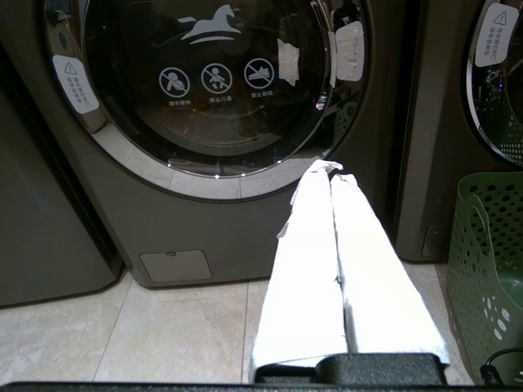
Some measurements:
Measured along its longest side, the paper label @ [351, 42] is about 93 mm.
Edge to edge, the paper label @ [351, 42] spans 49 mm.
